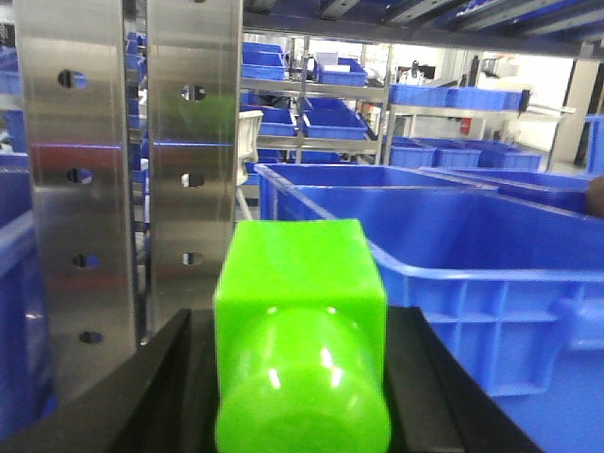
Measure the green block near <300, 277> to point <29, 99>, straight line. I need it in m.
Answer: 0.210 m.
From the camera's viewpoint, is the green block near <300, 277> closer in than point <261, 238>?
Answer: Yes.
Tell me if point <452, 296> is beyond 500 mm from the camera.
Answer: No.
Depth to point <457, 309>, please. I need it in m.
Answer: 0.266 m.
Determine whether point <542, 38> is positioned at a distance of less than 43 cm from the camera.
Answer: No.
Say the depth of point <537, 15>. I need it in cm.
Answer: 90.5 cm.
